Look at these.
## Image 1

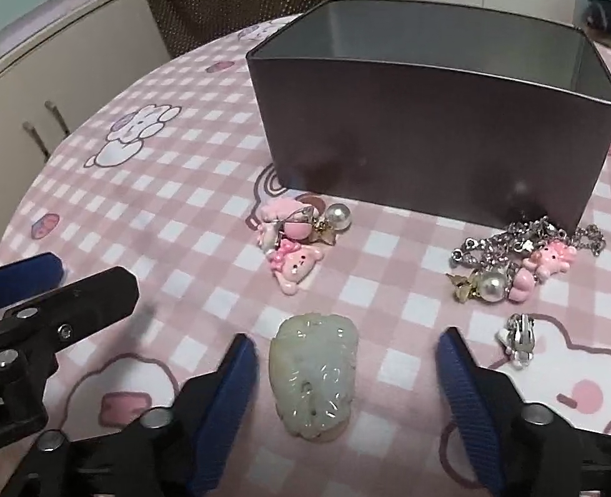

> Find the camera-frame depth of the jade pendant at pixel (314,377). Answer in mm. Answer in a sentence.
The jade pendant at pixel (314,377) sits about 122 millimetres away.
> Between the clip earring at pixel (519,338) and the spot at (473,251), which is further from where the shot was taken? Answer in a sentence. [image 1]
The farther one is the spot at (473,251).
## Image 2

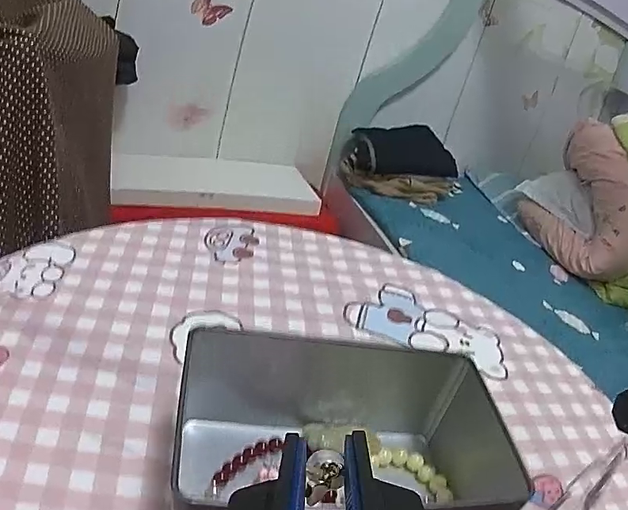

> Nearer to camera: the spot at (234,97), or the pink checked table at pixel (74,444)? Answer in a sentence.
Pretty sure it's the pink checked table at pixel (74,444).
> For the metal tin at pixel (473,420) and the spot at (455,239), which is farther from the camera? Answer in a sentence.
The spot at (455,239) sits farther back.
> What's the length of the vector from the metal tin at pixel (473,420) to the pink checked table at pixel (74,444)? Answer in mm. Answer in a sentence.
The distance is about 209 millimetres.
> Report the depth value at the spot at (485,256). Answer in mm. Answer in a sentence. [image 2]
It's about 1287 millimetres away.
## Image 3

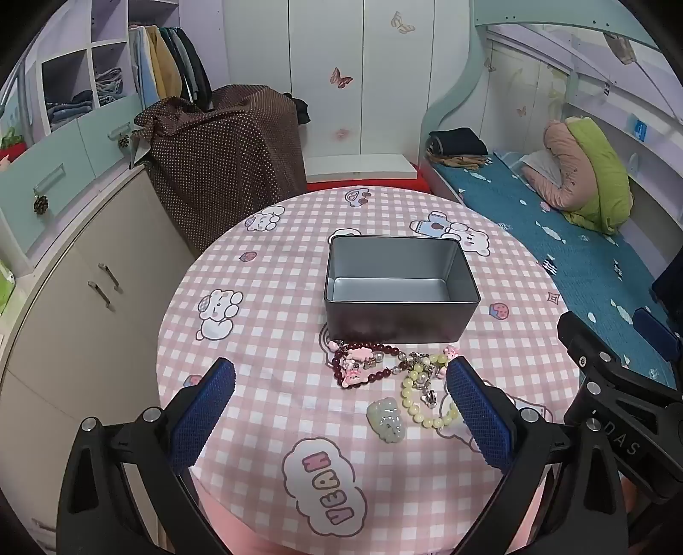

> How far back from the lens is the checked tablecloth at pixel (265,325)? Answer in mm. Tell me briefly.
About 293 millimetres.
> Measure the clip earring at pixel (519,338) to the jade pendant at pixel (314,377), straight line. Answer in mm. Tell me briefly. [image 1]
Around 72 millimetres, point to point.
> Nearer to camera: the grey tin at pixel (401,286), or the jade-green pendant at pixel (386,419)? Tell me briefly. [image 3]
The jade-green pendant.
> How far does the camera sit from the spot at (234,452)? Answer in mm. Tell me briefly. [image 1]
Estimated at 111 millimetres.
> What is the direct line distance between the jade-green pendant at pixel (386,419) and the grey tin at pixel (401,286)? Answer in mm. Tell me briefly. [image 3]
roughly 163 millimetres
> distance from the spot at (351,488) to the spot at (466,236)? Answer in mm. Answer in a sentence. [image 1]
I'd say 107 millimetres.
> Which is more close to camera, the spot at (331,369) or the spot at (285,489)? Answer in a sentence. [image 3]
I'd say the spot at (285,489).
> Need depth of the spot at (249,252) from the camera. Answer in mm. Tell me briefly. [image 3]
Estimated at 383 millimetres.
